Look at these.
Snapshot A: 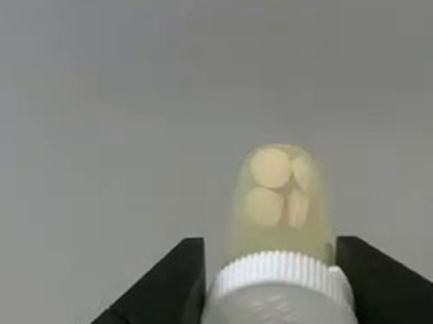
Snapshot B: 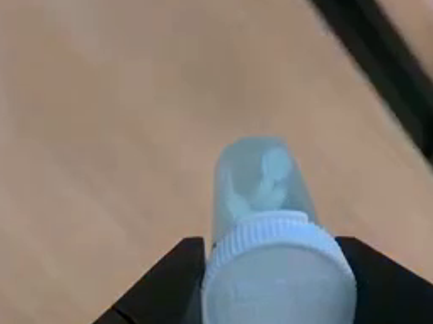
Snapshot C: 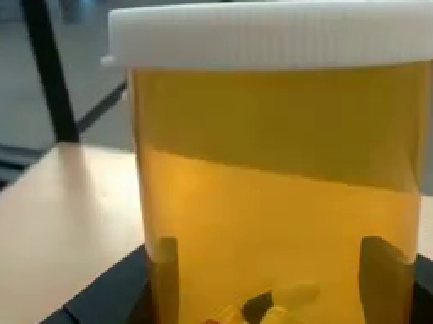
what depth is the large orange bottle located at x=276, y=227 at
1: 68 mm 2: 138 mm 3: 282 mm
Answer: 1
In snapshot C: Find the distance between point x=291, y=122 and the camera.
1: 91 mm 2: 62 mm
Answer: 2
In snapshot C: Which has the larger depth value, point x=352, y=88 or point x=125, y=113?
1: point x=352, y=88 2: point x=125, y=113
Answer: 2
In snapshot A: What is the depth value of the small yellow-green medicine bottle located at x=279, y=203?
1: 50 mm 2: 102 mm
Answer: 2
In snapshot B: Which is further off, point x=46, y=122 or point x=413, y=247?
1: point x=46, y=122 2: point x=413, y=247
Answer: 2
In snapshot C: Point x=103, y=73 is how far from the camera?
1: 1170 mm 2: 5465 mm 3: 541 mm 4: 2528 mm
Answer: 4
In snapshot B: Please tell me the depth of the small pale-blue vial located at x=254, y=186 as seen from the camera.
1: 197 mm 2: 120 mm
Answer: 2
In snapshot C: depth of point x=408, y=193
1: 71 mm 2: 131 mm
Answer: 1
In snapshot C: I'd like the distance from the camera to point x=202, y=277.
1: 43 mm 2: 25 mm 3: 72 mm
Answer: 3
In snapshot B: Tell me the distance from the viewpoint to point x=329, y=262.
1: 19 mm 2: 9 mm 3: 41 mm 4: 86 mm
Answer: 4
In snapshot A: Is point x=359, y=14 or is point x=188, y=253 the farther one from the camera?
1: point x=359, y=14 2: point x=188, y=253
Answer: 1
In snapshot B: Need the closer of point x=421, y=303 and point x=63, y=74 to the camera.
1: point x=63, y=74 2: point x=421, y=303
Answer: 2
